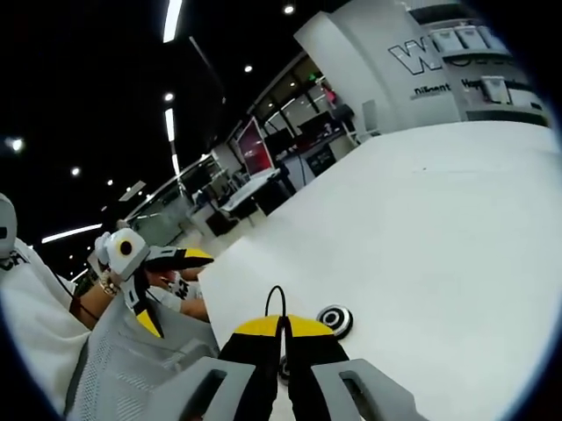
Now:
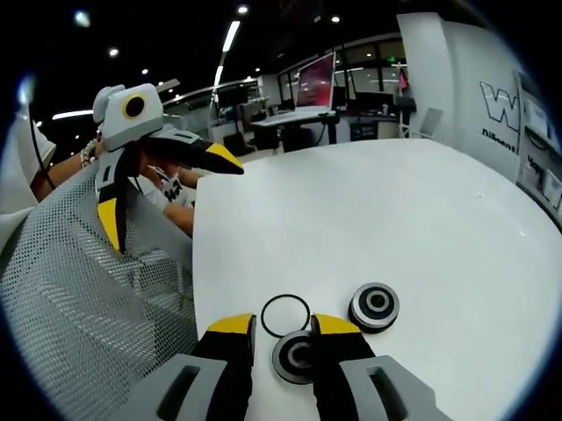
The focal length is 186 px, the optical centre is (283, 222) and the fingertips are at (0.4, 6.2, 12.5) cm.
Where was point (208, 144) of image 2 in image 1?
[184, 251]
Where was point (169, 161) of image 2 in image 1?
[166, 271]
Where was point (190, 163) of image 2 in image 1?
[180, 267]
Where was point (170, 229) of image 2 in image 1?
[191, 322]
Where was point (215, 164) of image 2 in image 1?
[196, 262]
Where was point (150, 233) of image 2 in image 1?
[179, 330]
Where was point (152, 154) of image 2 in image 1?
[153, 270]
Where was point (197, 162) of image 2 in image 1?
[184, 265]
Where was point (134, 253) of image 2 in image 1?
[175, 347]
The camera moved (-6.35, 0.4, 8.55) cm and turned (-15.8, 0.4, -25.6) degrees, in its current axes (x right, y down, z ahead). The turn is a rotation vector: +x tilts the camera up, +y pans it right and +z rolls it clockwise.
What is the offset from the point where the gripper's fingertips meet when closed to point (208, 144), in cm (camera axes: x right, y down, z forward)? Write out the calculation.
In image 1: (184, 251)
Lens distortion: too large to triangulate
Estimated depth: about 17.3 cm
Right of the camera: about -7.9 cm
Down from the camera: about -8.3 cm
From the fingertips = (right, down, depth) - fingertips = (-7.9, -8.3, 17.3) - (0.4, 6.2, 12.5) = (-8.3, -14.5, 4.8) cm
If I closed now, would that point be between the fingertips? no
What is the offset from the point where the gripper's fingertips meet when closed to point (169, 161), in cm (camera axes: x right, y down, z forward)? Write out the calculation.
In image 1: (166, 271)
Lens distortion: too large to triangulate
Estimated depth: about 18.2 cm
Right of the camera: about -13.5 cm
Down from the camera: about -7.2 cm
From the fingertips = (right, down, depth) - fingertips = (-13.5, -7.2, 18.2) - (0.4, 6.2, 12.5) = (-13.9, -13.4, 5.7) cm
If I closed now, would that point be between the fingertips? no
